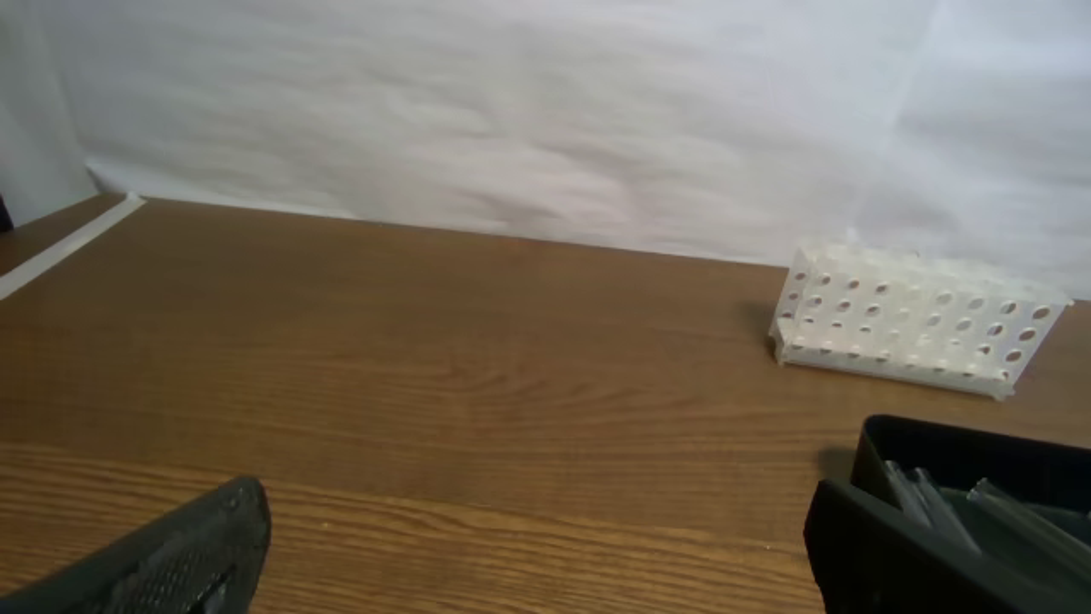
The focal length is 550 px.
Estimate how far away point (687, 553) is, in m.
0.29
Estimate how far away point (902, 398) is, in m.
0.43
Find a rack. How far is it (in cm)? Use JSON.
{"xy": [911, 316], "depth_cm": 43.7}
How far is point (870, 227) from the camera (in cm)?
59.5
